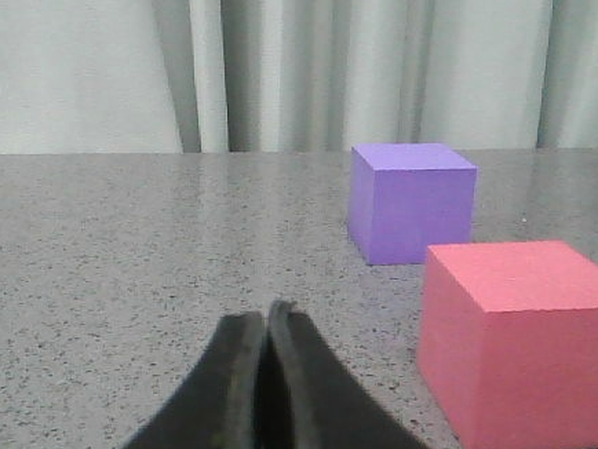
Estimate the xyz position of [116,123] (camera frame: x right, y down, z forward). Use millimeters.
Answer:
(-174, -96, 632)

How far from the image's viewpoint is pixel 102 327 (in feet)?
1.08

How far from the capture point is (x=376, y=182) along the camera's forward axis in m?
0.39

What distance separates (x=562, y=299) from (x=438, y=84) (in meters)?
0.47

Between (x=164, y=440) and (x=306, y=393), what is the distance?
2.1 cm

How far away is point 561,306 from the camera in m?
0.24

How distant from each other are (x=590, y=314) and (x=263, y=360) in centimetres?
16.3

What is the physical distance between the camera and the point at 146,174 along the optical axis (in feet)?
1.88

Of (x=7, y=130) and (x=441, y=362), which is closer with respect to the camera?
(x=441, y=362)

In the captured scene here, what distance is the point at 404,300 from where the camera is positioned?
36.5cm

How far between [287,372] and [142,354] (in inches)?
8.86

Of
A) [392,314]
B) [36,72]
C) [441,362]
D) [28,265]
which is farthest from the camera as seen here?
[36,72]

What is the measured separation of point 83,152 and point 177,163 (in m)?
0.10

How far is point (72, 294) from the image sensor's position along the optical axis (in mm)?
363

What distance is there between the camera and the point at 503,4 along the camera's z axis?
0.64 m

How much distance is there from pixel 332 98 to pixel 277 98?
0.206ft

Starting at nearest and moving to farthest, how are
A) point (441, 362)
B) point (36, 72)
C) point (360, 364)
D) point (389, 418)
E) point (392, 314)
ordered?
point (389, 418) → point (441, 362) → point (360, 364) → point (392, 314) → point (36, 72)

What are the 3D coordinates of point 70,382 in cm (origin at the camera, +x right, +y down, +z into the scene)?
(-9.7, 6.7, 28.6)

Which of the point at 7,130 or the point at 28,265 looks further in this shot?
the point at 7,130

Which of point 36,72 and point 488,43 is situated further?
point 488,43

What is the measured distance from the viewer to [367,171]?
0.41m

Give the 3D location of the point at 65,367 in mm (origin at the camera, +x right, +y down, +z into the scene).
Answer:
(-103, 63, 296)

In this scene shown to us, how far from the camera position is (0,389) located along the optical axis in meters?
0.28
